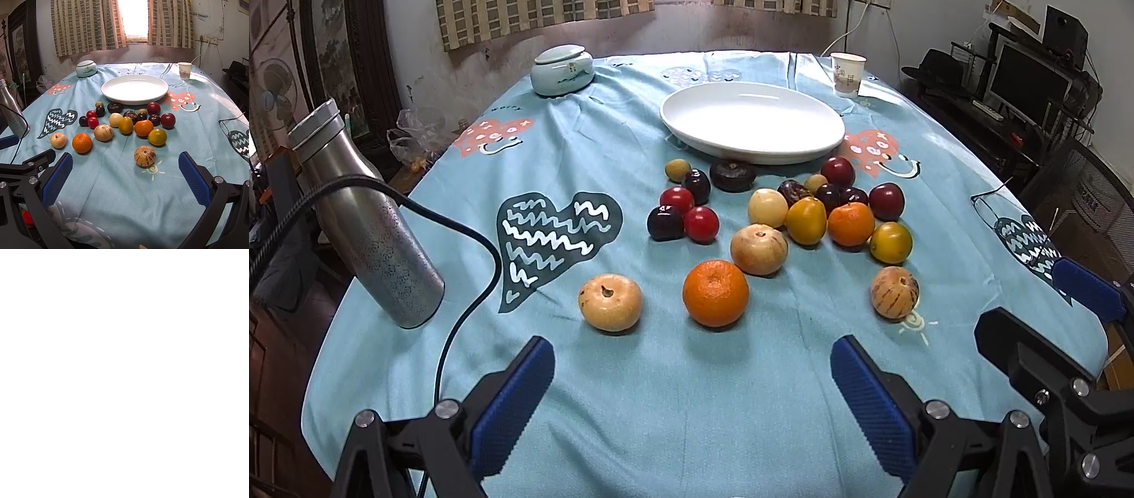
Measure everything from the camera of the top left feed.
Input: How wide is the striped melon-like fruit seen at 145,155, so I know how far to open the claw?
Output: approximately 41 mm
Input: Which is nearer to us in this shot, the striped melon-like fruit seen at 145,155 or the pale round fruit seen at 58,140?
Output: the striped melon-like fruit
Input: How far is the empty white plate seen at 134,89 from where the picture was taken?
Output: approximately 512 mm
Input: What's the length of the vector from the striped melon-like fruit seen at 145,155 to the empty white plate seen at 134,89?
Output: approximately 340 mm
